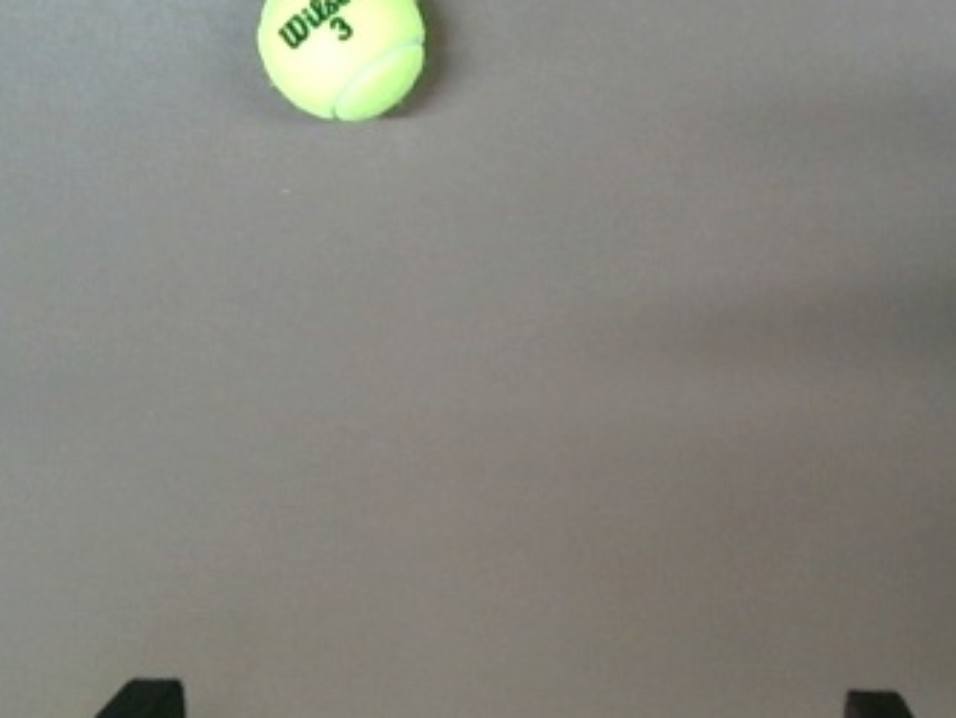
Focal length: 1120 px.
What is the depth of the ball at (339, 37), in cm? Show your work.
Actual size ≈ 6.6 cm
Endpoints: (259, 37), (423, 37)
Size in the image = 423 − 259 = 164 px
Distance = focal length × actual size ÷ size in the image = 1120 × 6.6 ÷ 164 = 45.1 cm
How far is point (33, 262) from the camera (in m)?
0.527
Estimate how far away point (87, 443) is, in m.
0.552
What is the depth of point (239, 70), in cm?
50.4
